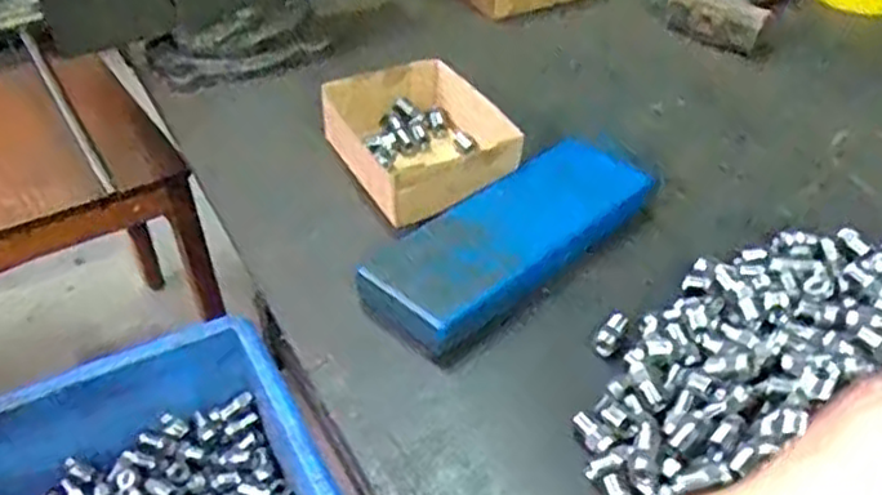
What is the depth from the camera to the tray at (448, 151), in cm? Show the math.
Edge pixels: (348, 171), (483, 93)
Actual span across the view ≈ 13.1 cm
Span in the image = √((483 − 348)² + (171 − 93)²) = 156 px
Focal length ≈ 840 px
Depth = focal length × actual span ÷ span in the image = 840 × 13.1 ÷ 156 = 70.5 cm
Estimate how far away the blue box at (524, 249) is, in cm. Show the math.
Edge pixels: (379, 323), (623, 161)
Actual span across the view ≈ 21.9 cm
Span in the image = √((623 − 379)² + (323 − 161)²) = 293 px
Depth = focal length × actual span ÷ span in the image = 840 × 21.9 ÷ 293 = 62.8 cm
